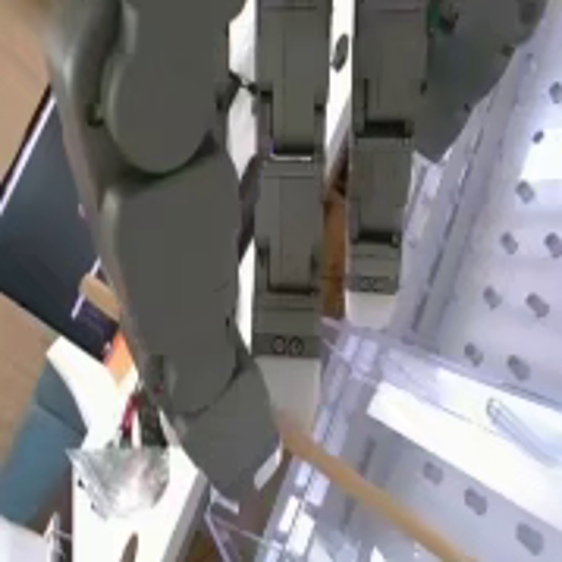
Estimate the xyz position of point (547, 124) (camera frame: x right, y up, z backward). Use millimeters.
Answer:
(202, 90, -325)

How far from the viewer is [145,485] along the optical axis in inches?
23.79

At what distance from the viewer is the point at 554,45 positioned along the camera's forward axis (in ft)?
1.146

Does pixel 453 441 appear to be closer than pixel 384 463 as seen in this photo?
Yes

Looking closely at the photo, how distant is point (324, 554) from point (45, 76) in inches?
98.55

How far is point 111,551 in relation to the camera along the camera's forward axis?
0.693m

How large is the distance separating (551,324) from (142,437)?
0.656 metres

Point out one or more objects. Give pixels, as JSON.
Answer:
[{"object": "chopstick", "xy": [400, 513]}, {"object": "clear container", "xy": [494, 394]}]

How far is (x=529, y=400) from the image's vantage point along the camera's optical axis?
0.255 meters

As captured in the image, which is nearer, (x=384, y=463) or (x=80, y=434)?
(x=384, y=463)

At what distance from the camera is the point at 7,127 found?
7.132 ft

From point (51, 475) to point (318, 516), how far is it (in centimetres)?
228.4

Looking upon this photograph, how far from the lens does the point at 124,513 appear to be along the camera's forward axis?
572 mm

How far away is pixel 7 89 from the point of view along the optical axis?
216.0 cm

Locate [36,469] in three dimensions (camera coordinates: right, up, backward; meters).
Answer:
(-1.246, -0.722, -2.174)

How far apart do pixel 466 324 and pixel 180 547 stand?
1.381 feet

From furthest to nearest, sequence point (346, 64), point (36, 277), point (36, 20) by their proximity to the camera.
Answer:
point (36, 20), point (36, 277), point (346, 64)

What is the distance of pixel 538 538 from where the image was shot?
0.230 metres
